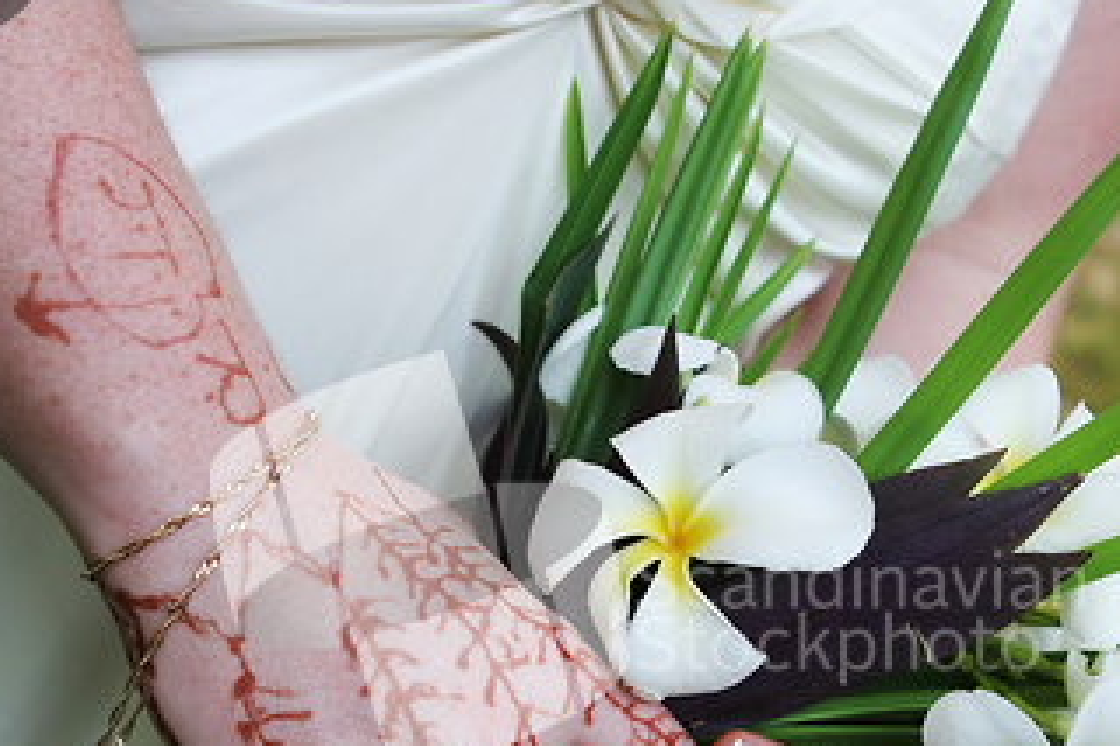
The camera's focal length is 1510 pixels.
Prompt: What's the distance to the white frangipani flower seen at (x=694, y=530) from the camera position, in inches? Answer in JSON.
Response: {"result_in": 12.3}

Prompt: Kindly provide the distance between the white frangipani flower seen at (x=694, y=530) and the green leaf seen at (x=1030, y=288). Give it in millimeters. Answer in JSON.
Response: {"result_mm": 84}

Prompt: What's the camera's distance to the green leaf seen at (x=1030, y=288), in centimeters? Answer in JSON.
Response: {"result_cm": 30.7}

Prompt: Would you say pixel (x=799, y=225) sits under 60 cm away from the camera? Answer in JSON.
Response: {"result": true}

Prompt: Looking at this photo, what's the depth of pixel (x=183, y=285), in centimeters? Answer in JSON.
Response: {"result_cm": 29.7}

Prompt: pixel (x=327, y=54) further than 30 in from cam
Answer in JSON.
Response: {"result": false}

